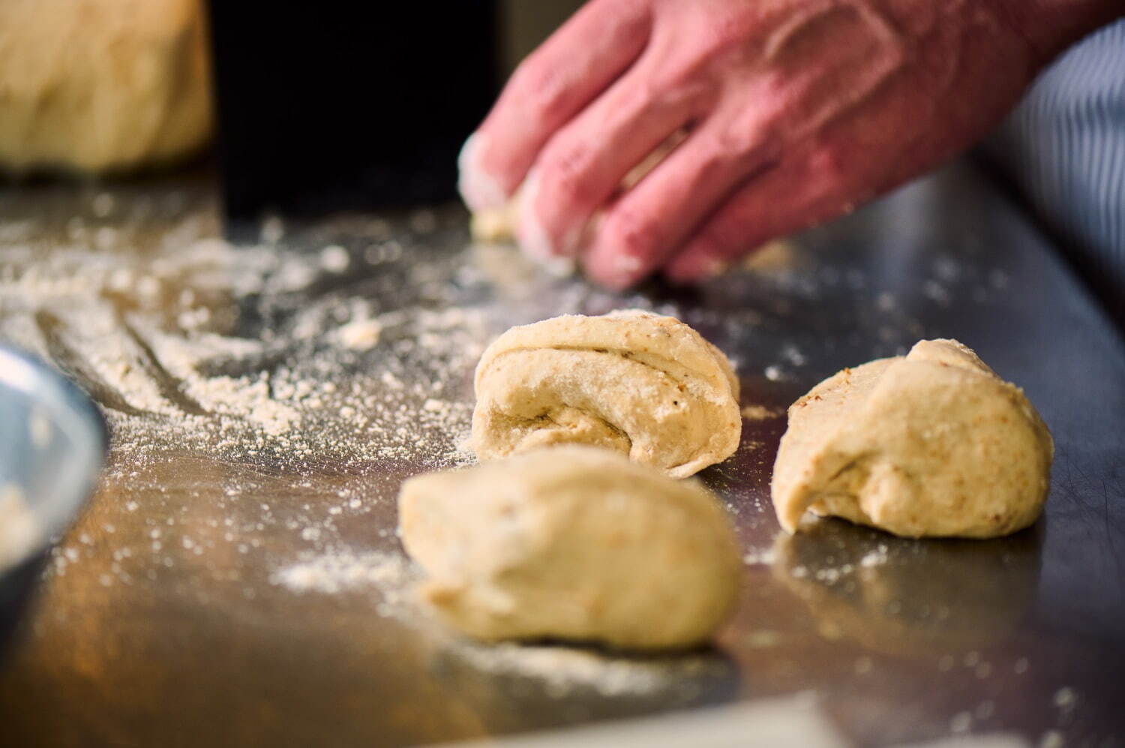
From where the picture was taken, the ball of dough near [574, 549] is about 467 mm away.
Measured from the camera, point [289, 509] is 575 mm away.
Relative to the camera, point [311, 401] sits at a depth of 679 mm.
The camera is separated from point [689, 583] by 471 mm.
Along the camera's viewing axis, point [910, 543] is 541 mm out.
